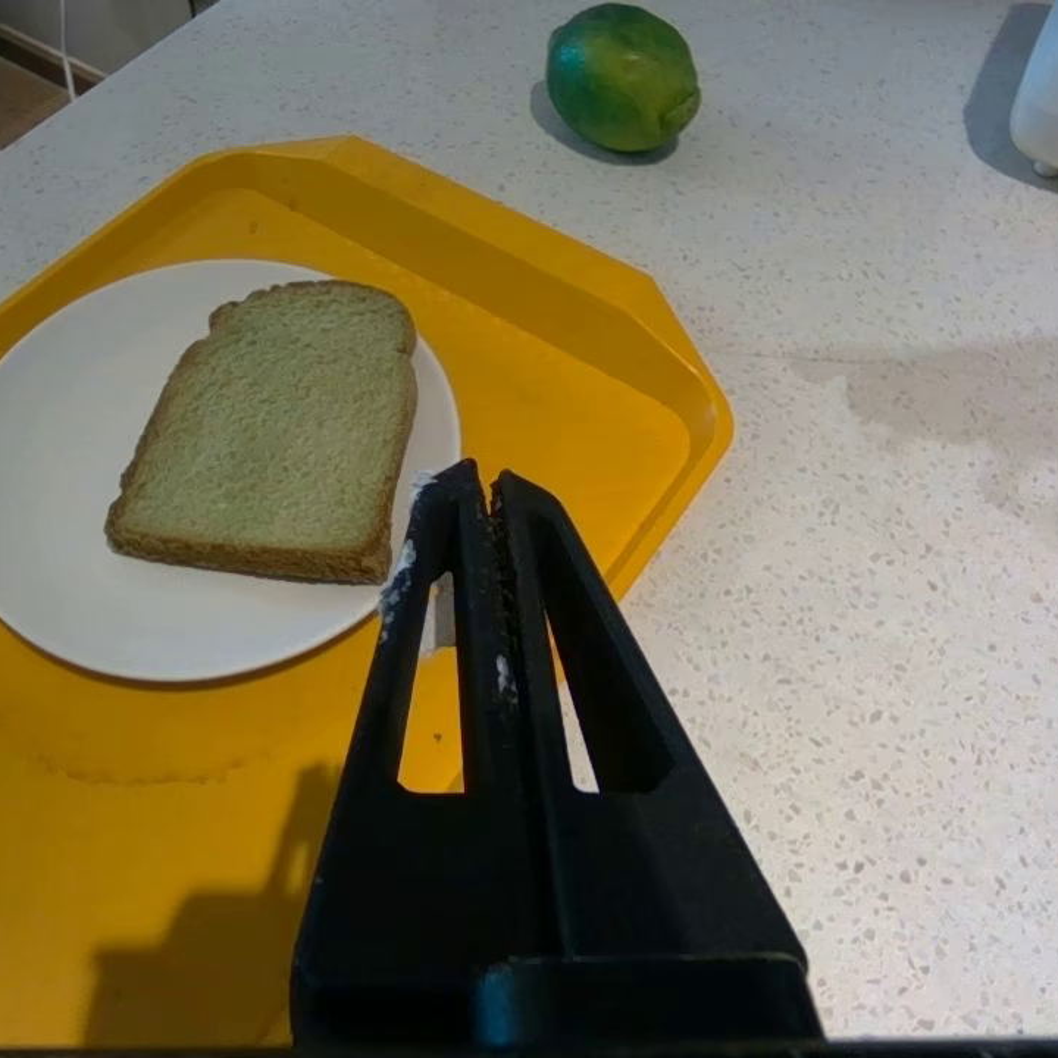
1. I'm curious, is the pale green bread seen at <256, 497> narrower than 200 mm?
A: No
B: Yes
B
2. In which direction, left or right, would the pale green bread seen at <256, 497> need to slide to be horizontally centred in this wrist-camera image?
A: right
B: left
A
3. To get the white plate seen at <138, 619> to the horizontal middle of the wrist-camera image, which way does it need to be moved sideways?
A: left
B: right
B
